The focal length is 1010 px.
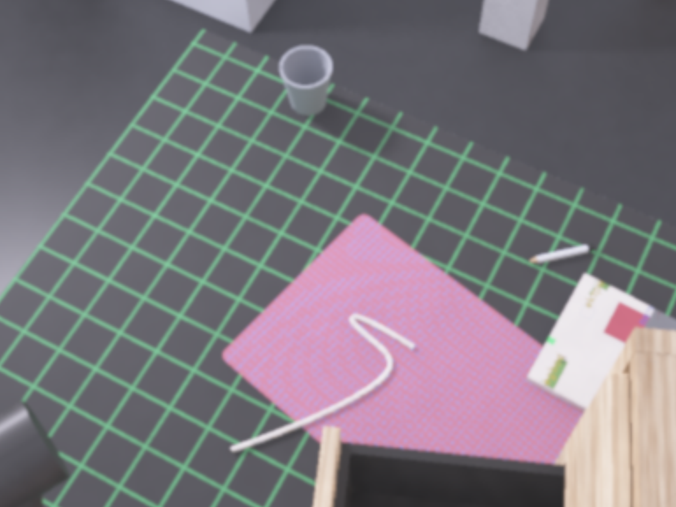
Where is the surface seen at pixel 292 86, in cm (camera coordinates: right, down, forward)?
(-6.1, -22.5, 136.0)

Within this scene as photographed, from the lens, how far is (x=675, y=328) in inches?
49.07

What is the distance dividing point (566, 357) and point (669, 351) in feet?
2.22

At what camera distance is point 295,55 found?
139.0 cm

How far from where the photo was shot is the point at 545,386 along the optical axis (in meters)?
1.22

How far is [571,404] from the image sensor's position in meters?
1.22

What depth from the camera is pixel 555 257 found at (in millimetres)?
1305

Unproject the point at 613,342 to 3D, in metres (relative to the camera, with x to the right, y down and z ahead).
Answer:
(0.340, 0.110, 1.240)

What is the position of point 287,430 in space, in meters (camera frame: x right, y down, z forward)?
(-0.061, 0.212, 1.206)

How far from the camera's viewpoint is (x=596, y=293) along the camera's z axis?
1271 millimetres

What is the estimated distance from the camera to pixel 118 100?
254.9 centimetres

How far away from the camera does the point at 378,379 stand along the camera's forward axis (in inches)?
48.52

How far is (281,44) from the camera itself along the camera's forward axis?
8.603 feet
